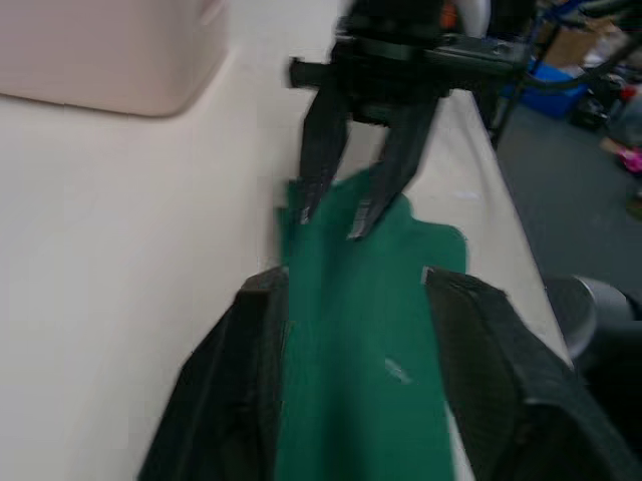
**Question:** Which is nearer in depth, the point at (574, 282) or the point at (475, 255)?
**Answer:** The point at (475, 255).

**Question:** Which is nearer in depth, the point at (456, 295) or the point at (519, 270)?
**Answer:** The point at (456, 295).

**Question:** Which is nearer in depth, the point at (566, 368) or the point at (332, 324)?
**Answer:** The point at (566, 368).

